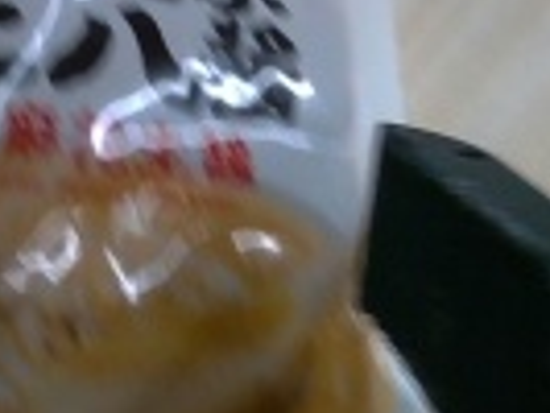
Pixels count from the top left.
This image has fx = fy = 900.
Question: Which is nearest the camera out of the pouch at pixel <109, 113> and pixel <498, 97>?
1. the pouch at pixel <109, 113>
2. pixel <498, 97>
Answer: 1.

